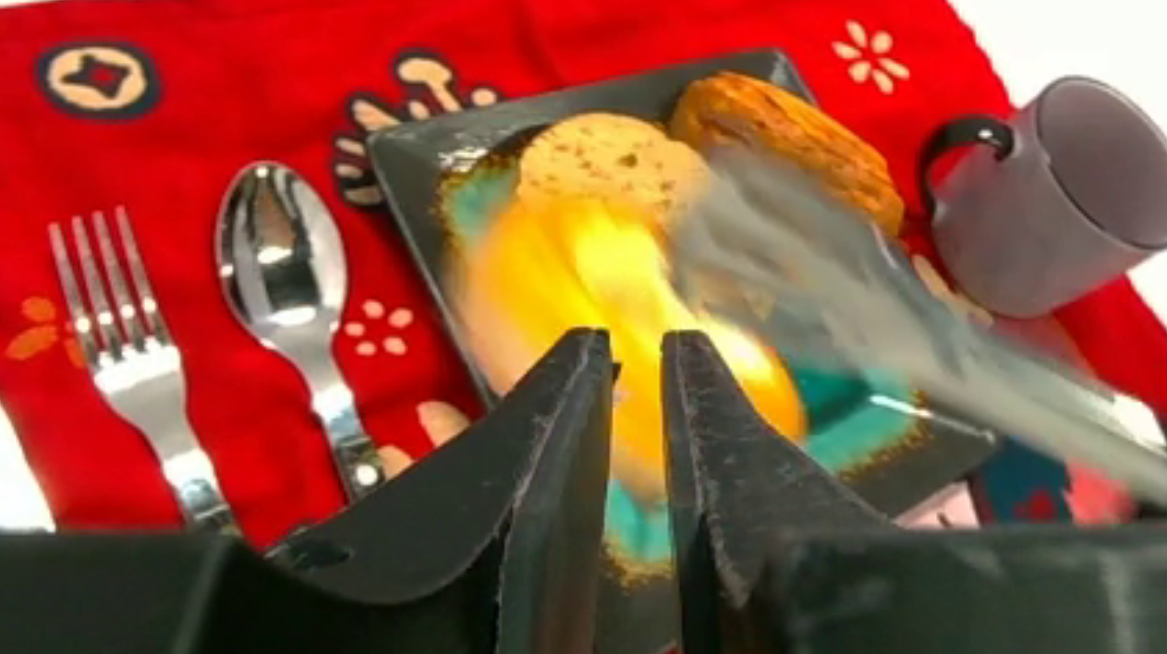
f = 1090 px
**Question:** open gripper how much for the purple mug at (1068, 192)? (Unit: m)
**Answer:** Approximately 0.113 meters

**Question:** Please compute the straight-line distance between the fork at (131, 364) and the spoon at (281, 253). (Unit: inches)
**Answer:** Approximately 2.2 inches

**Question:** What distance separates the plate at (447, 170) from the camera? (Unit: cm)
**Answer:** Approximately 40.2 centimeters

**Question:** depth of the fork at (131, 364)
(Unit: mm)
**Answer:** Approximately 332 millimeters

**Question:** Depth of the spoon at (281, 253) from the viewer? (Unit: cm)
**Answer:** Approximately 35.7 centimeters

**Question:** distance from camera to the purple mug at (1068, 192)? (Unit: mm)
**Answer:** Approximately 502 millimeters

